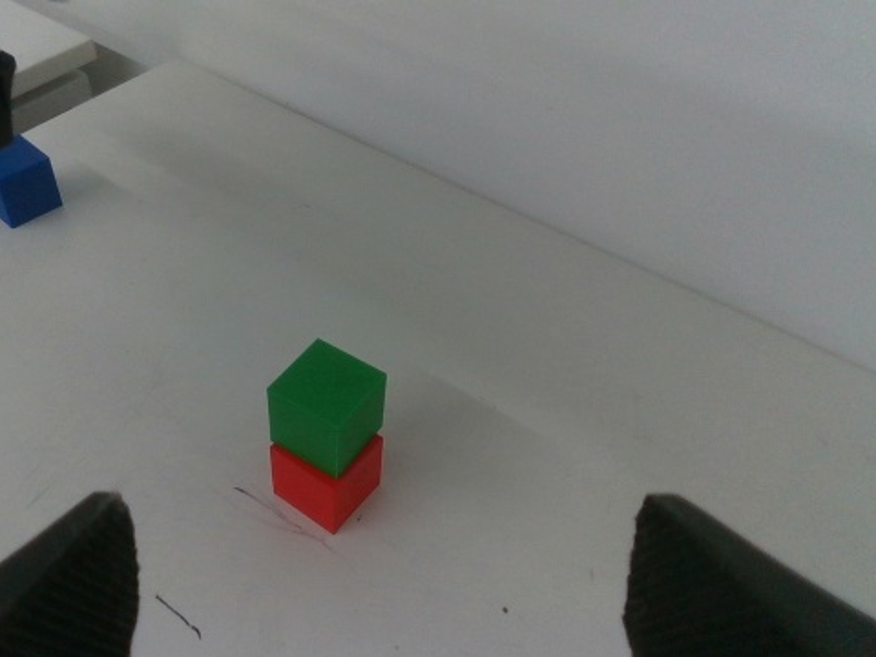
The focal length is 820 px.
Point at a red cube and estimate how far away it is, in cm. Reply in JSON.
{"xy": [329, 499], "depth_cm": 48.9}
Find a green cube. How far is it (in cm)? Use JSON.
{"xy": [325, 395], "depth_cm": 45.3}
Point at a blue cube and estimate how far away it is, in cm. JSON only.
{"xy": [11, 170], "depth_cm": 69.4}
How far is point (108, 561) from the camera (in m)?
0.104
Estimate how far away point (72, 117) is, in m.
0.856
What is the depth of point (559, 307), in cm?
66.3
